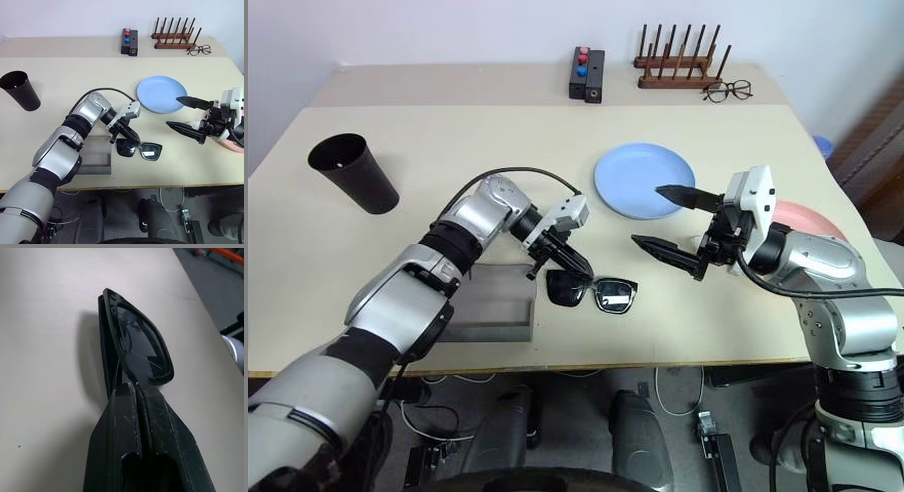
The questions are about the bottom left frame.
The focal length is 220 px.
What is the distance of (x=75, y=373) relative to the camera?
117 millimetres

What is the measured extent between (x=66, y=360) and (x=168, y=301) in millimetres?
116

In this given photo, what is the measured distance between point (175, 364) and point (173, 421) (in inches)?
3.64

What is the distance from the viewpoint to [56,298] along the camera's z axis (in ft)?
0.449

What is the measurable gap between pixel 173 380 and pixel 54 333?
8.4 cm

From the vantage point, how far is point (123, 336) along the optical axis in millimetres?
119

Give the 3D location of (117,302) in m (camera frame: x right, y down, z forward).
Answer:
(-0.003, -0.041, 0.130)

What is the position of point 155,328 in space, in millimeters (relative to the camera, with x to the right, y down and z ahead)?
(22, -28, 144)

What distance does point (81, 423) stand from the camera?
10.4 centimetres

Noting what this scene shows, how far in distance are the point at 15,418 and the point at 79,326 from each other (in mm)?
67

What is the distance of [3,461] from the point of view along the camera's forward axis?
83 millimetres

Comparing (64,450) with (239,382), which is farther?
(239,382)

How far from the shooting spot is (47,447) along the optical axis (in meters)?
0.092

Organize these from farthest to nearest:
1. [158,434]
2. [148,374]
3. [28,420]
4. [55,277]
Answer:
[55,277] → [148,374] → [28,420] → [158,434]

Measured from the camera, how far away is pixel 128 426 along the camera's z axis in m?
0.065

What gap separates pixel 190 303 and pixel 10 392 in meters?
0.174

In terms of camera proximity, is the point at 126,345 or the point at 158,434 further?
the point at 126,345

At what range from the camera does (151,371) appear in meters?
0.119

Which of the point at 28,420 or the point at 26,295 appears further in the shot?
the point at 26,295

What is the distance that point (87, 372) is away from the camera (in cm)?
12.0

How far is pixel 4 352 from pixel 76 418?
0.049m

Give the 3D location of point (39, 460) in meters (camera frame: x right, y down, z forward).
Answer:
(-0.035, 0.038, 0.089)

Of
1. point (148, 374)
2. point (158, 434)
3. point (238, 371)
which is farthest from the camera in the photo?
point (238, 371)
